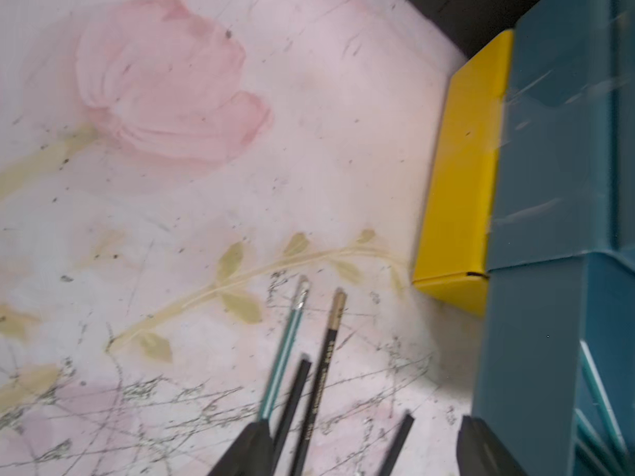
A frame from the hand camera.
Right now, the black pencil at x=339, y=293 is 160 mm from the gripper tips.
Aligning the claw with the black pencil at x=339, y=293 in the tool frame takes 19 mm left and 57 mm down.
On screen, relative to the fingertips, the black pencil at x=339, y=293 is higher.
